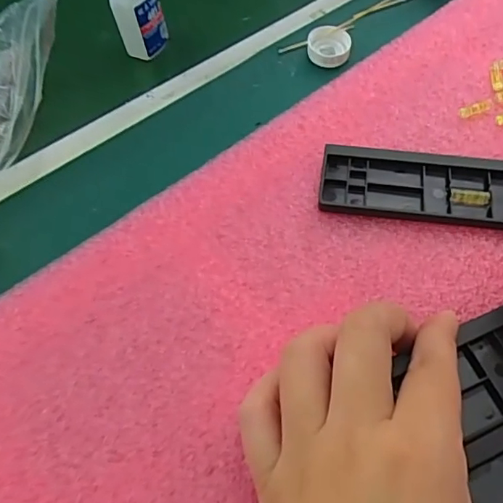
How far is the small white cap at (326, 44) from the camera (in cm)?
37.2
